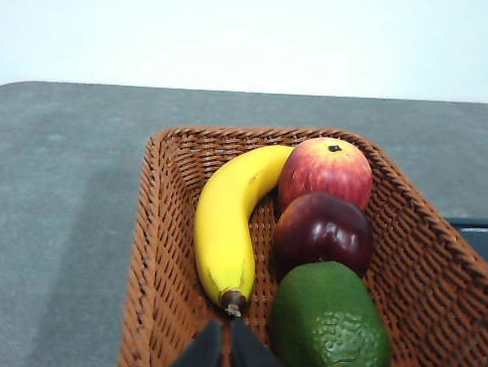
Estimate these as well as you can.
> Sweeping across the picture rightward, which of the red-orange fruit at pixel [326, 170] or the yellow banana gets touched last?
the red-orange fruit
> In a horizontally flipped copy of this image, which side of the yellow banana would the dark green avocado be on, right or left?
left
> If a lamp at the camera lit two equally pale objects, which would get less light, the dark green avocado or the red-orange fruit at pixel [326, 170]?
the red-orange fruit
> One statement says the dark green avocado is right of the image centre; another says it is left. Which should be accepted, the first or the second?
the first
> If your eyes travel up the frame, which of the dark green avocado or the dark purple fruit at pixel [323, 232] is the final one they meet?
the dark purple fruit
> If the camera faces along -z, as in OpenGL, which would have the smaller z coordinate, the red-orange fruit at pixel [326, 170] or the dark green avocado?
the red-orange fruit
